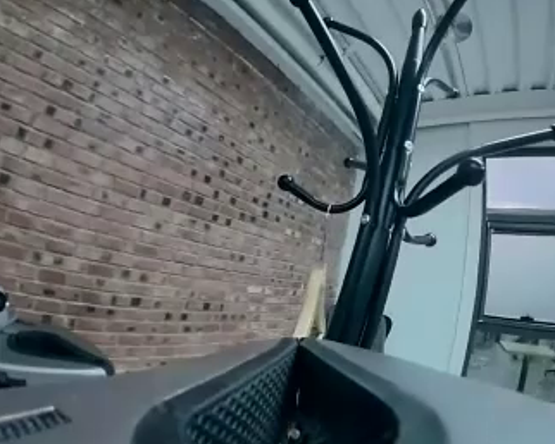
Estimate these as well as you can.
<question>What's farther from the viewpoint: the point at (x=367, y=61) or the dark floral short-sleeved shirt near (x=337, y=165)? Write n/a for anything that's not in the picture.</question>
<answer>n/a</answer>
<question>Give a pixel on the rack, and its distance along the optical axis in m. Write n/a for anything that's not in the picture.</question>
<answer>(x=380, y=207), 0.3 metres</answer>
